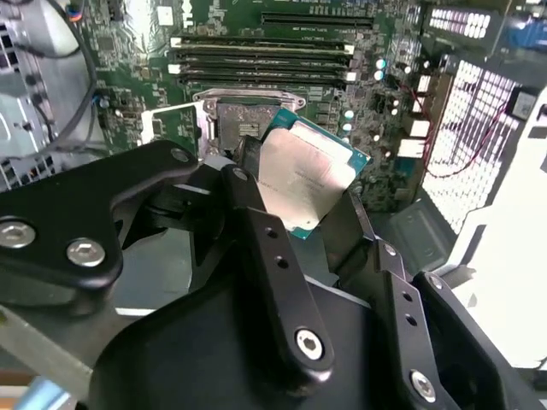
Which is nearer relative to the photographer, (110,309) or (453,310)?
(110,309)

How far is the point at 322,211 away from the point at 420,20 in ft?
0.714

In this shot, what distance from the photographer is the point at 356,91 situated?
30.4cm

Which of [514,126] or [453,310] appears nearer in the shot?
[453,310]

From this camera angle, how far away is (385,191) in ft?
1.190

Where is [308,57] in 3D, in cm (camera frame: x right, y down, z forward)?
(3.2, -12.5, 28.9)

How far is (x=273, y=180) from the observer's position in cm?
14.6

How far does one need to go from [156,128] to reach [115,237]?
28.0 centimetres

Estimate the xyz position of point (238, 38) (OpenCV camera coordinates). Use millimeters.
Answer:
(-28, -137, 282)

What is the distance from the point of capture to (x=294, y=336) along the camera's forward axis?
61mm

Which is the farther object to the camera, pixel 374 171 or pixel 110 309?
pixel 374 171

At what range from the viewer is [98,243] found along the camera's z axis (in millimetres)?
66

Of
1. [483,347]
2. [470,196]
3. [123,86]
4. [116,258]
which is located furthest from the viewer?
[123,86]

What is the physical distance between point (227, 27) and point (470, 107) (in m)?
0.197

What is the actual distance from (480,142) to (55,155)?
390 millimetres

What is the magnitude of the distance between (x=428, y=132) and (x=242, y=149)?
0.222 m

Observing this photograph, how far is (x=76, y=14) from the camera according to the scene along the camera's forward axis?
10.15 inches

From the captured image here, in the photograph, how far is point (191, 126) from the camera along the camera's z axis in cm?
32.5

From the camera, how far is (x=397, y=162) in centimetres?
34.1

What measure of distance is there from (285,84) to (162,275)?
19.7 centimetres

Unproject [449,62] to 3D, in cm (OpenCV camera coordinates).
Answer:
(14.0, -11.1, 26.5)

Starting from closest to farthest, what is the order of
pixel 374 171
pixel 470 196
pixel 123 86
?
pixel 470 196 → pixel 123 86 → pixel 374 171

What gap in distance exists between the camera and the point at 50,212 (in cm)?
6.7
